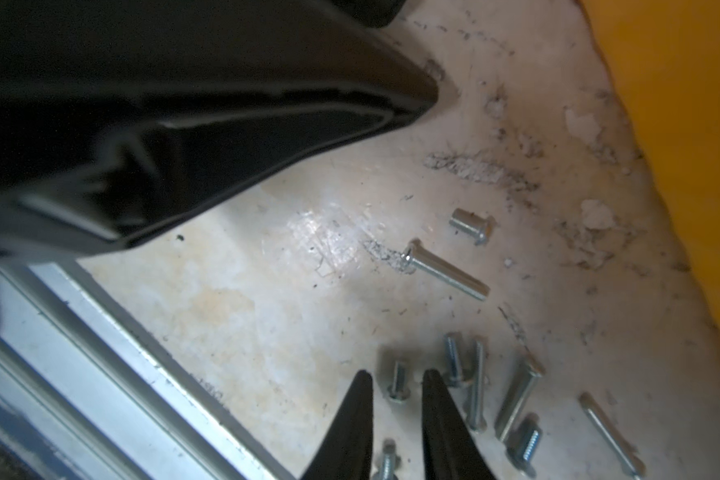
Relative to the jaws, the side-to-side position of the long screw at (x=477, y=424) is 3.6 centimetres to the right.
